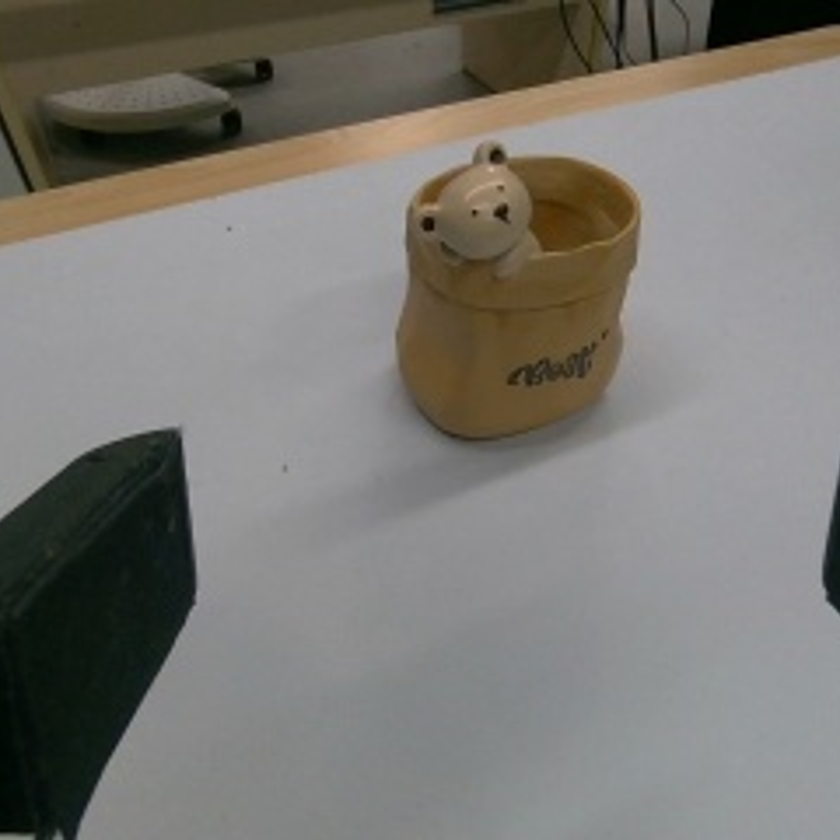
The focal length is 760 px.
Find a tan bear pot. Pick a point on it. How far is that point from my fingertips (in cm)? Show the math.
Where the fingertips would meet: at (500, 462), depth ≈ 11.2 cm
Tan bear pot: at (509, 341), depth ≈ 24.8 cm
Forward = object depth - fingertip depth = 24.8 - 11.2 = 13.6 cm
Right of the fingertips ≈ 1.6 cm
Down from the fingertips ≈ -3.1 cm
Total distance = sqrt(forward^2 + right^2 + down^2) = sqrt(13.6^2 + 1.6^2 + (-3.1)^2) = 14.0 cm
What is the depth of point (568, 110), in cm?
54.0
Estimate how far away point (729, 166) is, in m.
0.438
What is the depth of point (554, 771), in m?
0.196
